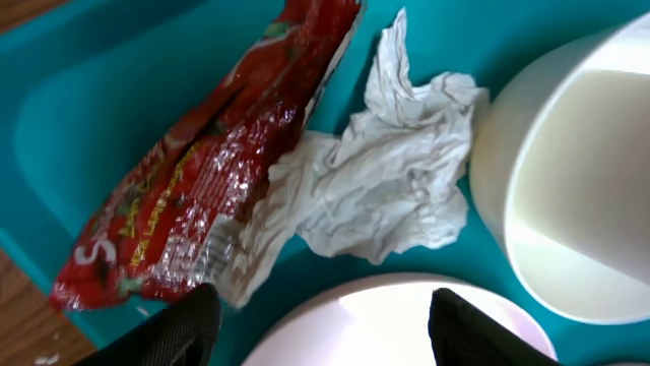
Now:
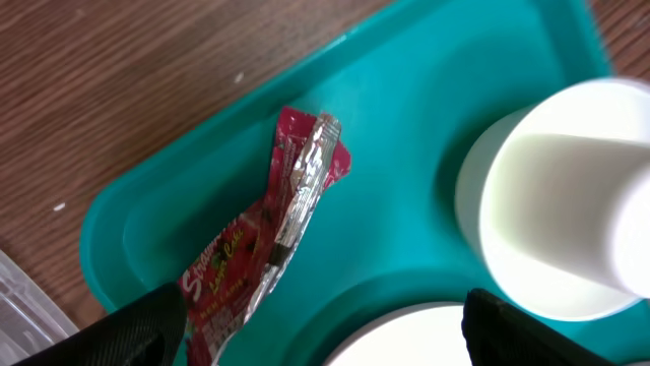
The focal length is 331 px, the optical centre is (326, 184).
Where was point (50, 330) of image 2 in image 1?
out of view
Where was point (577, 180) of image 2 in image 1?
out of view
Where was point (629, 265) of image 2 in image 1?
out of view
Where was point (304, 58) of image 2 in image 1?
out of view
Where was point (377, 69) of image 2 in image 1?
out of view
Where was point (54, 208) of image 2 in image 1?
out of view
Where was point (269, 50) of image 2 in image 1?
out of view
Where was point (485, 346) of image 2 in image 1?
on the gripper
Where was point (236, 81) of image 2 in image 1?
out of view
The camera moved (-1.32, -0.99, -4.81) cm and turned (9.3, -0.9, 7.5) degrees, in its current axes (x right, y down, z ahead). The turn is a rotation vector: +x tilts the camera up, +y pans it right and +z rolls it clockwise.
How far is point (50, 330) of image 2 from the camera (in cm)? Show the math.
Same point in image 1: out of view, so can't triangulate
Estimated depth ≈ 18.8 cm
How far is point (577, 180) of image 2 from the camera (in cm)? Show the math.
Same point in image 1: out of view, so can't triangulate
Estimated depth ≈ 13.3 cm
